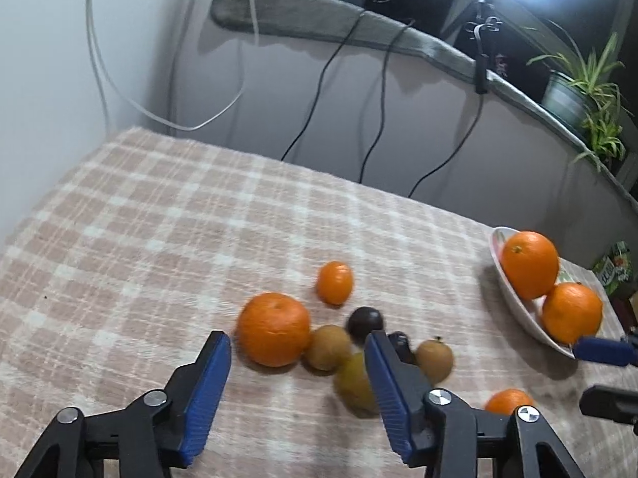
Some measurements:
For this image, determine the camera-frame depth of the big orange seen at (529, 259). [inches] 8.9in or so.
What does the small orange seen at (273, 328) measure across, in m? Just about 0.037m.
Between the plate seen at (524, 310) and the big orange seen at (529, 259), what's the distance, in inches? 2.0in or so.
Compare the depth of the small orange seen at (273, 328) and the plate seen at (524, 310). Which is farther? Looks like the plate.
